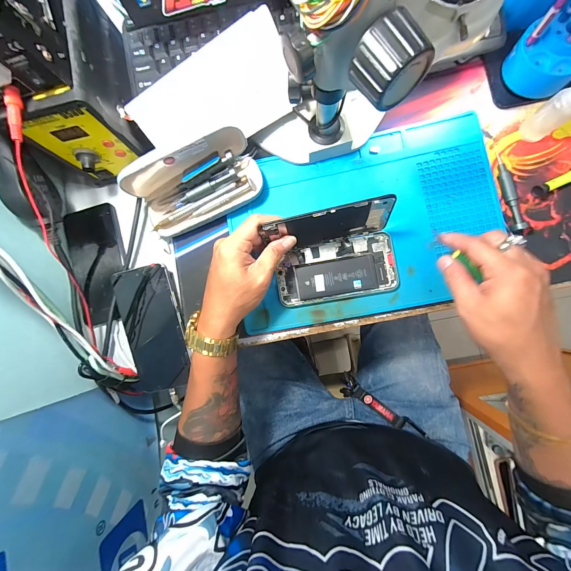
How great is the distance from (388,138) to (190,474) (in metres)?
0.475

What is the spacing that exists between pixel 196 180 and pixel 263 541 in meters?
0.390

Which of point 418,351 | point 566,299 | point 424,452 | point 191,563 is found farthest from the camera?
point 566,299

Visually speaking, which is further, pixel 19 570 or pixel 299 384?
pixel 299 384

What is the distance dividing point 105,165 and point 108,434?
0.371 meters

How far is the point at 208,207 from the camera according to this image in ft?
1.181

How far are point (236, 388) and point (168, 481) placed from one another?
121mm

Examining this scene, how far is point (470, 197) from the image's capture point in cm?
33.7

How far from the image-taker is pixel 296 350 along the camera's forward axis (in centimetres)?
60.0

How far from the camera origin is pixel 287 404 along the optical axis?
51.9cm

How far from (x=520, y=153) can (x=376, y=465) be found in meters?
0.425

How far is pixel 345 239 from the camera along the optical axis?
1.105 feet

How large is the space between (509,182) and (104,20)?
1.681ft

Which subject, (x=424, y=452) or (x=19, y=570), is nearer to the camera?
(x=19, y=570)

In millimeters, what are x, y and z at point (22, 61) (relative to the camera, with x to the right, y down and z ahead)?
(-216, -185, 221)

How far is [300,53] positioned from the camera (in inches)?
7.99

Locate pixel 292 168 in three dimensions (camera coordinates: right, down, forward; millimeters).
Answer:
(10, -158, 361)

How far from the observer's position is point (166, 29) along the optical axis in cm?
32.4

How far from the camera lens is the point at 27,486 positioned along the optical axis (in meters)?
0.276

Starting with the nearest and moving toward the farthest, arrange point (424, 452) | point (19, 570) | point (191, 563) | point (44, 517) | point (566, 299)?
point (191, 563) → point (19, 570) → point (44, 517) → point (424, 452) → point (566, 299)

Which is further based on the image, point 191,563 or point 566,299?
point 566,299

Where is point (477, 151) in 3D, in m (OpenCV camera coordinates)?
(0.242, -0.169, 0.338)

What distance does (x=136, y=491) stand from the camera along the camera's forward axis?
1.344 ft
